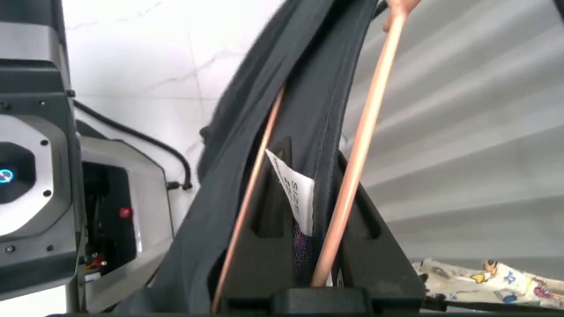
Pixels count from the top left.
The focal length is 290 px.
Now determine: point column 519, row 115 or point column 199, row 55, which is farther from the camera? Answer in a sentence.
Of the two, point column 519, row 115 and point column 199, row 55, the farther is point column 199, row 55.
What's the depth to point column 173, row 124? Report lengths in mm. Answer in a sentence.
Looking through the camera, point column 173, row 124 is about 1169 mm away.
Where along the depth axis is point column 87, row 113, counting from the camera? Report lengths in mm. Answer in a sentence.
Along the camera's viewing axis, point column 87, row 113 is 1020 mm out.
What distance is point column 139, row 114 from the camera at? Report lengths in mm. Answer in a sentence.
The image puts point column 139, row 114 at a depth of 1111 mm.
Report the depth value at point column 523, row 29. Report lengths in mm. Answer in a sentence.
Relative to the camera, point column 523, row 29 sits at a depth of 899 mm.
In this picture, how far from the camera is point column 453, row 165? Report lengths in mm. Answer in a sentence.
As far as I can tell, point column 453, row 165 is 1119 mm from the camera.
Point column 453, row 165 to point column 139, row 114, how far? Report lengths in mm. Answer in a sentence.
Point column 139, row 114 lies at a distance from point column 453, row 165 of about 1256 mm.
